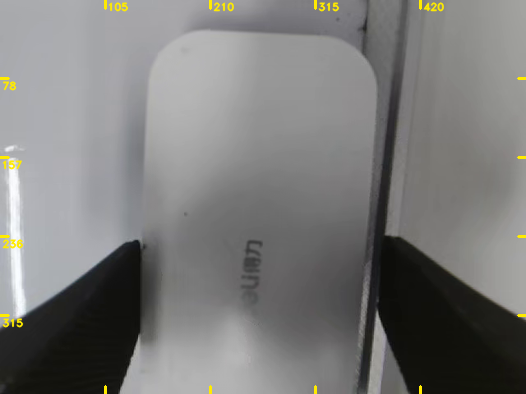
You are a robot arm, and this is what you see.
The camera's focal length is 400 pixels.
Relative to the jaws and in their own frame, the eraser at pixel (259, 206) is 0.000 meters to the left, 0.023 meters up and 0.004 meters back.
